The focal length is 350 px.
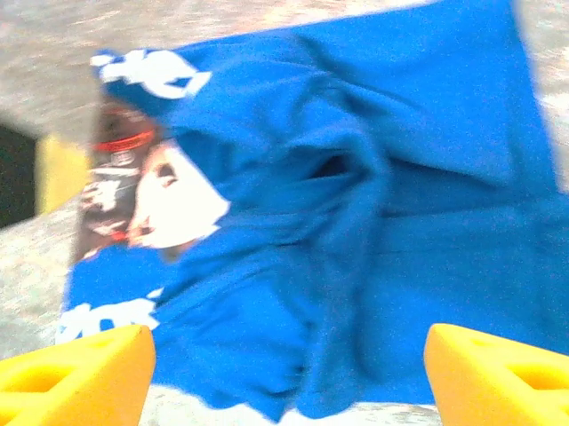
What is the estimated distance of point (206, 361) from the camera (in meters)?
0.19

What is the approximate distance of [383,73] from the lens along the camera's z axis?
8.69 inches

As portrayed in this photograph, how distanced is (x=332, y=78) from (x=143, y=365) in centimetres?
18.7

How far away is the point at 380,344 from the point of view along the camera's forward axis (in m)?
0.20

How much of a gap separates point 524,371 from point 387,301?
5.22 inches

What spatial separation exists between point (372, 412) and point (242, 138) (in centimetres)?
16.8

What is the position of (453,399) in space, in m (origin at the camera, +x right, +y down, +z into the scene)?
(0.038, 0.044, 0.079)

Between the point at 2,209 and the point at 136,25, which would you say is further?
the point at 136,25

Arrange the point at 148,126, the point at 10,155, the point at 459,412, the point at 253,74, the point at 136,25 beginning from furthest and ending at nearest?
the point at 136,25 > the point at 148,126 > the point at 253,74 > the point at 10,155 > the point at 459,412

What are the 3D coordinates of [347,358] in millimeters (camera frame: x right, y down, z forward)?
(31, 79, 183)

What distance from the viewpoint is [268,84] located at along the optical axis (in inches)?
7.17

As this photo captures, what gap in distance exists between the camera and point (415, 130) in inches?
8.12

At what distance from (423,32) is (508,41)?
49 mm

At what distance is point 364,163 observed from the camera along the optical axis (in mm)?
173

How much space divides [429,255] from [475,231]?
28mm

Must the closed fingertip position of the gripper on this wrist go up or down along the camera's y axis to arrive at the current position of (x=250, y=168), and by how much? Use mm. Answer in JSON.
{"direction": "up", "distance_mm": 59}

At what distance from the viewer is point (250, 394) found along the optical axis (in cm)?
19.0

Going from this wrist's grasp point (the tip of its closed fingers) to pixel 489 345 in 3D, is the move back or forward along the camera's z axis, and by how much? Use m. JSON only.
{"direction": "back", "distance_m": 0.018}

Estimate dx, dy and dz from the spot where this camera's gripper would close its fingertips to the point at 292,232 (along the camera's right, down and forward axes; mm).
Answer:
(2, -23, 92)

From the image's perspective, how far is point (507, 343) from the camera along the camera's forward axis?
77 mm

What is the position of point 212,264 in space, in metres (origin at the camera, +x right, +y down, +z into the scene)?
(-0.043, 0.031, 0.196)

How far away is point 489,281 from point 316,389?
0.11 metres

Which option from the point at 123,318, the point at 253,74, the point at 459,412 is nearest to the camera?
the point at 459,412

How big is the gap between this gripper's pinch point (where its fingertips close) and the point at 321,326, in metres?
0.09

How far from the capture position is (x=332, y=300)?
0.603ft

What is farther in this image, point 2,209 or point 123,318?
point 123,318

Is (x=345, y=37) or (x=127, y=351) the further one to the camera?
(x=345, y=37)
